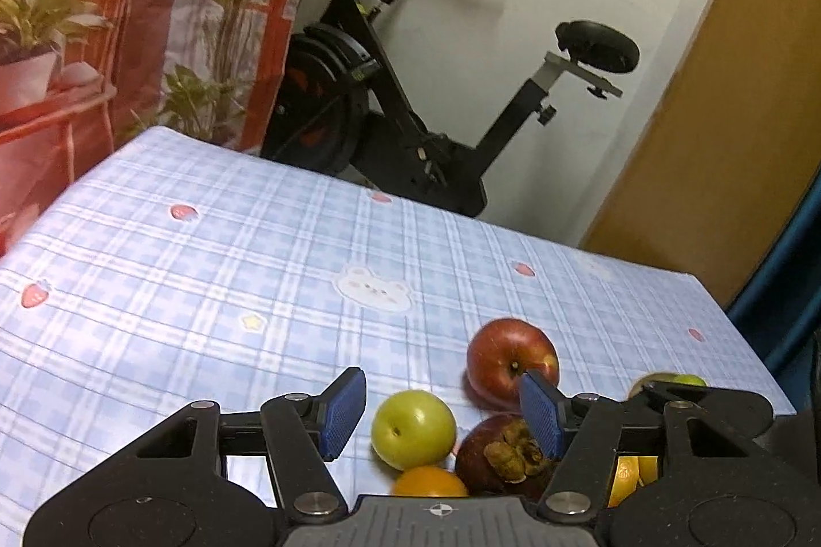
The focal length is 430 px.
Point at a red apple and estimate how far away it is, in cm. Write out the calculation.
Position in the image: (508, 347)
Edge pixels: (472, 387), (547, 338)
Apparent size = √((547 − 472)² + (387 − 338)²) = 90 px
Real size ≈ 5.4 cm
Distance = focal length × real size ÷ apparent size = 430 × 5.4 ÷ 90 = 25.8 cm
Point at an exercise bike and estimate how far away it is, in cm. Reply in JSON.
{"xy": [324, 125], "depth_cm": 105.1}
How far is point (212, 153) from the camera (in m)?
0.369
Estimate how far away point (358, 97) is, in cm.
100.3
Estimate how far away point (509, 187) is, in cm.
127.1
